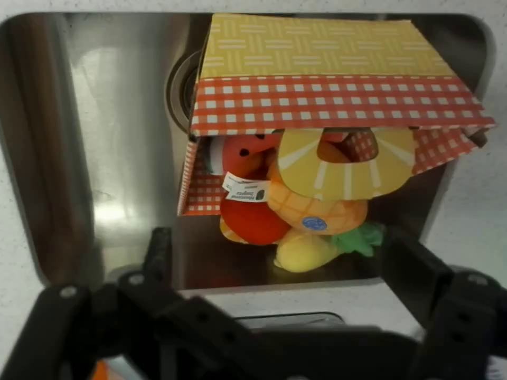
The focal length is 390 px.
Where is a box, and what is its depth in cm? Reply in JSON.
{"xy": [305, 74], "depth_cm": 23.9}
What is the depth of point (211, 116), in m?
0.221
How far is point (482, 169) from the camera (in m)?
0.354
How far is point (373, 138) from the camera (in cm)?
22.7
